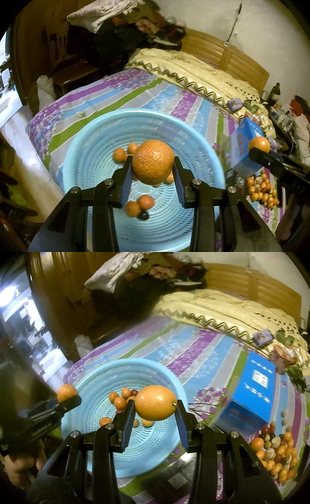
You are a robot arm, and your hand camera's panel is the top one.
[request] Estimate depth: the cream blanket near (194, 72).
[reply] About 898 mm
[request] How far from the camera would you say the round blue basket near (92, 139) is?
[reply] About 256 mm
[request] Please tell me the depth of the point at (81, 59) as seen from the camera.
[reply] About 927 mm
